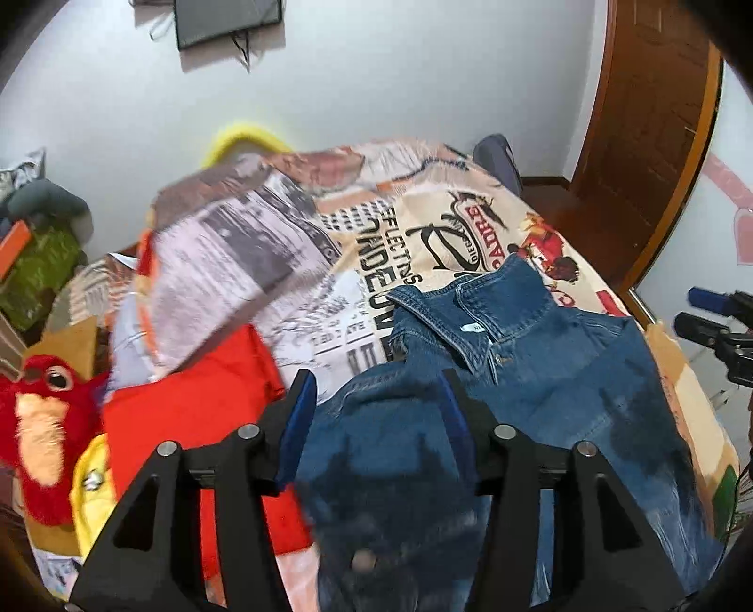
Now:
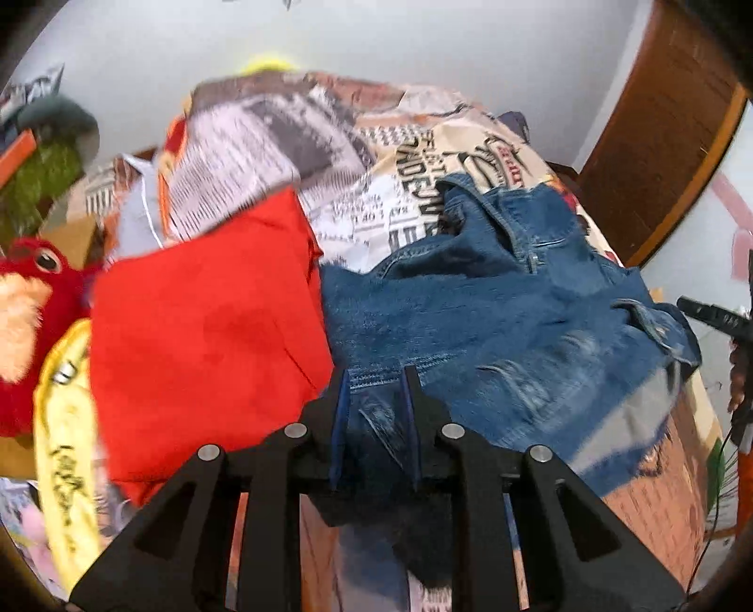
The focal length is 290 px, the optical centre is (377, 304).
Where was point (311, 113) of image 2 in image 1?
[267, 212]
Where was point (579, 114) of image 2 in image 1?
[559, 120]
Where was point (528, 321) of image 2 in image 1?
hidden
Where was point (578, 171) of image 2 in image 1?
[569, 178]
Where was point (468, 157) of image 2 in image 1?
[433, 230]
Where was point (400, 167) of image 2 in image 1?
[363, 259]
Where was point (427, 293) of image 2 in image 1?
[378, 428]
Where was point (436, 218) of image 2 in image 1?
[392, 329]
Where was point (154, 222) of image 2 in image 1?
[141, 348]
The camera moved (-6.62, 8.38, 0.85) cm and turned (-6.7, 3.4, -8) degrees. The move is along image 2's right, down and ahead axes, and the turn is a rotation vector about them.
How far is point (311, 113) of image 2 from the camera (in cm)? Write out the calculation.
In image 1: (267, 212)
Lens distortion: too large to triangulate
Depth by eye ≈ 36.7 cm
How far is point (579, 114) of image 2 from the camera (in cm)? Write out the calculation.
In image 1: (559, 120)
Lens distortion: too large to triangulate
Depth by eye ≈ 125.5 cm
